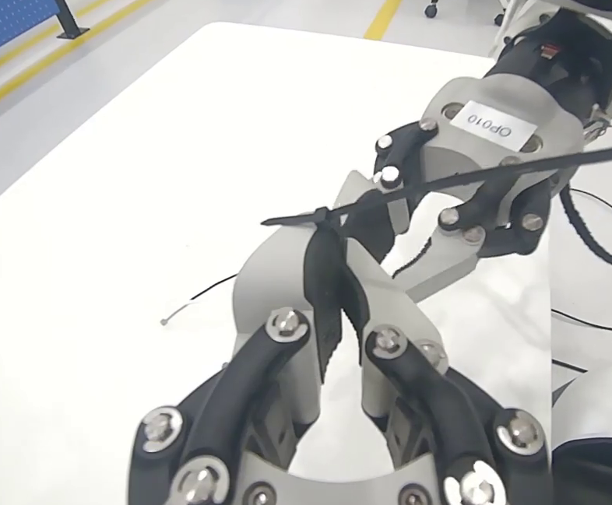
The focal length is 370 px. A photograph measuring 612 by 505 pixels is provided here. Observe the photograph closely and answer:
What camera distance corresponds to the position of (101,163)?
463 mm

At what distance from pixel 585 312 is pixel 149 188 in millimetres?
1073

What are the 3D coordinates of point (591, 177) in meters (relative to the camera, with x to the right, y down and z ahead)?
(0.990, -0.259, 1.195)

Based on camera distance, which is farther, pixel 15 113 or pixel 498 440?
pixel 15 113

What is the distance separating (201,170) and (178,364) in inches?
9.10

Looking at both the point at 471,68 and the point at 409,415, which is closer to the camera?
the point at 409,415

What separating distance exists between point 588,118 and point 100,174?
47.8cm

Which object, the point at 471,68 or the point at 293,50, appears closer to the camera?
the point at 471,68

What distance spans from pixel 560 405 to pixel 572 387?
39 millimetres

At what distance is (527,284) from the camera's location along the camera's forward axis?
1.050 feet

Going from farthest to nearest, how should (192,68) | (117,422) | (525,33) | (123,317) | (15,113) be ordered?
1. (15,113)
2. (192,68)
3. (123,317)
4. (117,422)
5. (525,33)

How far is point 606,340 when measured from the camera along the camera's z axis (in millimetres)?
872

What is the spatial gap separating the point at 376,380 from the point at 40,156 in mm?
1876

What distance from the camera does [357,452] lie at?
0.260 m

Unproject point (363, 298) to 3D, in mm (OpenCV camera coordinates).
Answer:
(15, 12, 99)

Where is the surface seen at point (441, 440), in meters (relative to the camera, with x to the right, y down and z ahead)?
(0.023, 0.032, 0.063)

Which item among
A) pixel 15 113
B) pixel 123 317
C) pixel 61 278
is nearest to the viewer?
pixel 123 317

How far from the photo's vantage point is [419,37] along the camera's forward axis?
185.8 cm

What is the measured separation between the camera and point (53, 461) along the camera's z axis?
27.4 centimetres

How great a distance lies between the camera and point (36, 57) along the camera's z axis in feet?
6.623

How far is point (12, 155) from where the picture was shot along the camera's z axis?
156.2 cm

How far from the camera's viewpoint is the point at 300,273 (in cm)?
8.7

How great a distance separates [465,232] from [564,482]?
23.20 inches
